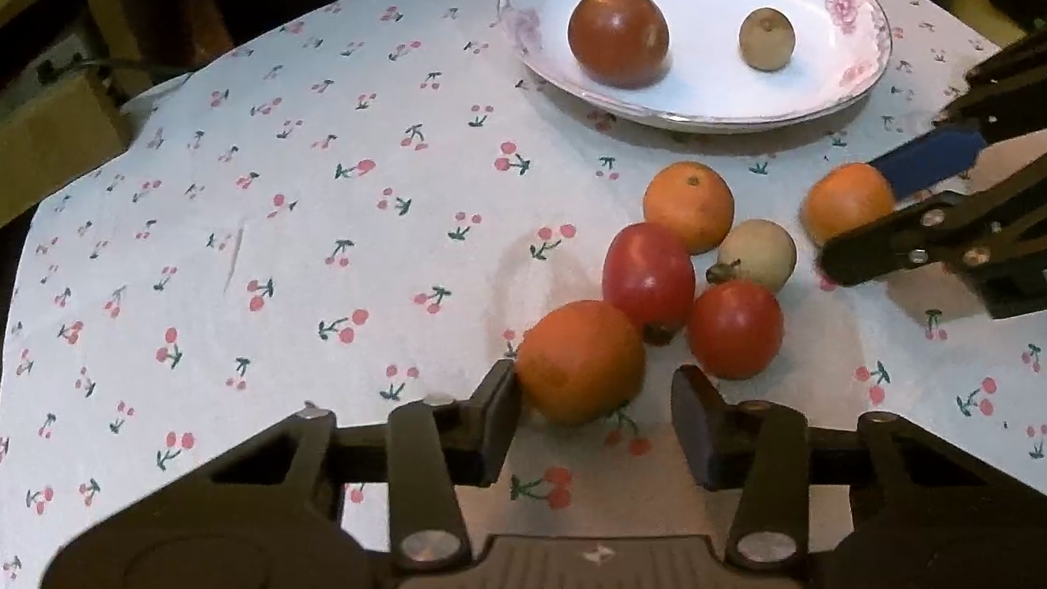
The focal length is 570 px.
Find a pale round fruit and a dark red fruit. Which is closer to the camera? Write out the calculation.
Pale round fruit: pixel (756, 253), depth ≈ 17.3 cm
Dark red fruit: pixel (616, 37), depth ≈ 21.3 cm
Compare the depths: 17.3 < 21.3
Closer: pale round fruit
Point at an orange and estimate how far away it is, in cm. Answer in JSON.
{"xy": [580, 361], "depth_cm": 14.2}
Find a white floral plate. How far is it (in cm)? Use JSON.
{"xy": [862, 71], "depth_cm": 21.6}
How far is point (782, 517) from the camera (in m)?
0.06
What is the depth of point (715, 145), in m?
0.22
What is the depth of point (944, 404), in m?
0.15
